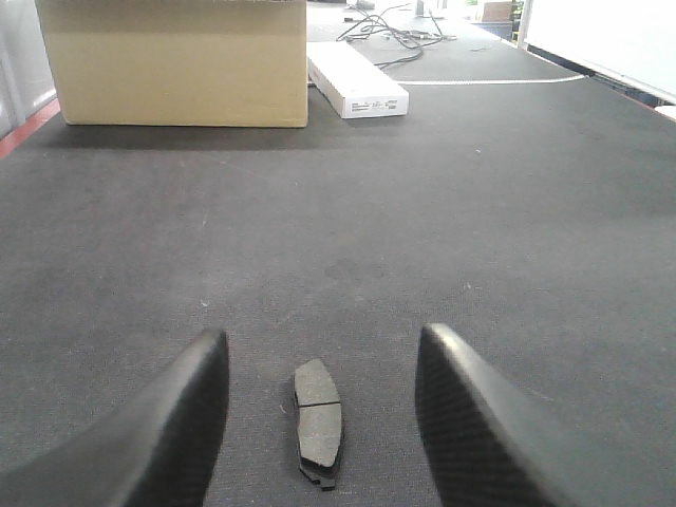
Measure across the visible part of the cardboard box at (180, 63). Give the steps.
True size ~ 44.7 cm
Opposite edges: (50, 63), (305, 63)
Size in the image = 305 - 50 = 255 px
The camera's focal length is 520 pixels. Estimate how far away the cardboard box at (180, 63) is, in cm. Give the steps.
Depth = focal length * true size / size in the image = 520 * 44.7 / 255 = 91.2 cm
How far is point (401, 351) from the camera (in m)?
0.473
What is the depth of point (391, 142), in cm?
94.9
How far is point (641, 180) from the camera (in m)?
0.814
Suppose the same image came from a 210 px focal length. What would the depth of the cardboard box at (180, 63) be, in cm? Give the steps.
Depth = focal length * true size / size in the image = 210 * 44.7 / 255 = 36.8 cm
